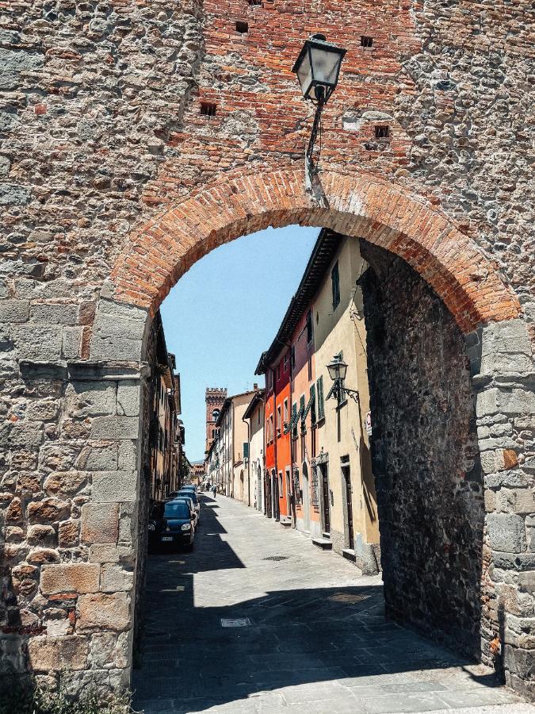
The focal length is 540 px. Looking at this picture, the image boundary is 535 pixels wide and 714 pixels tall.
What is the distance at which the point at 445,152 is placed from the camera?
237 inches

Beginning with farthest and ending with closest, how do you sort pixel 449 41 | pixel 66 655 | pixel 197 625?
pixel 197 625 → pixel 449 41 → pixel 66 655

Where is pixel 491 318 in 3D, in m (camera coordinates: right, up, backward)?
(2.33, 0.40, -5.66)

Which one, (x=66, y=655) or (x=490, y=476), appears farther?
(x=490, y=476)

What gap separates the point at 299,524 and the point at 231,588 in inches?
401

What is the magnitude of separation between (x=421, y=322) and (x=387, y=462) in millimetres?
2324

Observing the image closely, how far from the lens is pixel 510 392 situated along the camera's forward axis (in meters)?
5.48

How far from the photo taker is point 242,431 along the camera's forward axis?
43969mm

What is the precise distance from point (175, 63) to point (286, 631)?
7.18 m

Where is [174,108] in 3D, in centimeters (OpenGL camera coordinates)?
(-94, 253, -551)

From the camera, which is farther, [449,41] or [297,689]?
[449,41]

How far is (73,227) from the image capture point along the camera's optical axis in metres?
5.09

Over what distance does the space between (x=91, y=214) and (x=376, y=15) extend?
4083mm

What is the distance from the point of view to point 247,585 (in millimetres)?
10898

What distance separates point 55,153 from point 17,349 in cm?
195

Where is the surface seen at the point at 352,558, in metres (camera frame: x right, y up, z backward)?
(2.03, -4.83, -12.97)

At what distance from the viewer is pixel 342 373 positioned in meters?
12.6

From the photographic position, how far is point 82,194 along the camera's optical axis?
5.18 m

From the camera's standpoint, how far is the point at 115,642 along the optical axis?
14.2 feet

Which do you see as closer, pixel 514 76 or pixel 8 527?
pixel 8 527

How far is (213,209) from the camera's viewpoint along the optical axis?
531cm

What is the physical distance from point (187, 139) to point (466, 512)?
4970 mm

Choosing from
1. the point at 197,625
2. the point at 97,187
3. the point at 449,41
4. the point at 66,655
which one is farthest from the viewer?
the point at 197,625
